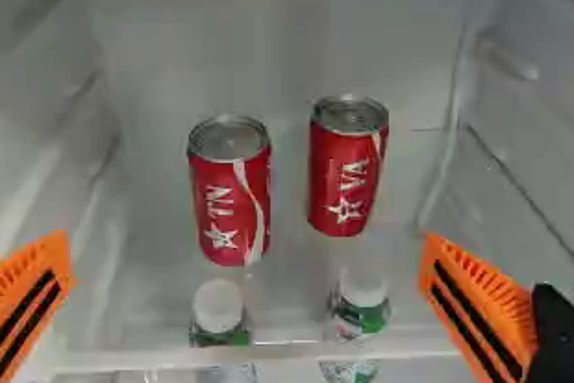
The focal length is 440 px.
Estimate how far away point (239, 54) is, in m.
0.461
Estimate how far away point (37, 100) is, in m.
0.314
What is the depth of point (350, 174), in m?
0.324
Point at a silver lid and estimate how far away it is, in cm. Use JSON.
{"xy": [226, 135], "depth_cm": 30.3}
